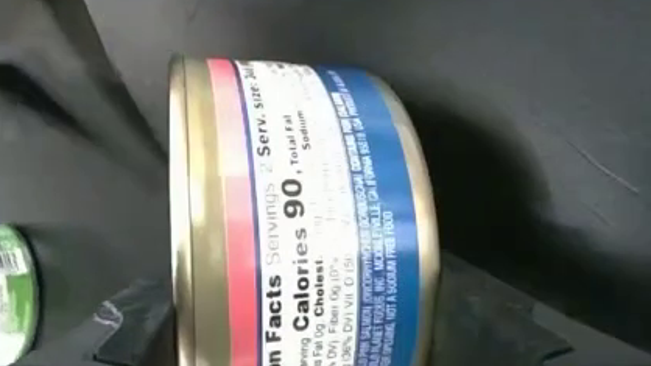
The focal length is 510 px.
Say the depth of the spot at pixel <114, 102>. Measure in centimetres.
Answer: 14.1 cm
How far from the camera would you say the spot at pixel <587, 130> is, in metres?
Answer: 0.125 m
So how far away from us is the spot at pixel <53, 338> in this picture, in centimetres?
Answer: 25.3 cm
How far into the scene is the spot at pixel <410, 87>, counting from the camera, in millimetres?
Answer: 149 mm
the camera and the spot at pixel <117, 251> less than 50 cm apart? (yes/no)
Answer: yes
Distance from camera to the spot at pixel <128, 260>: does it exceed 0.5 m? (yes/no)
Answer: no
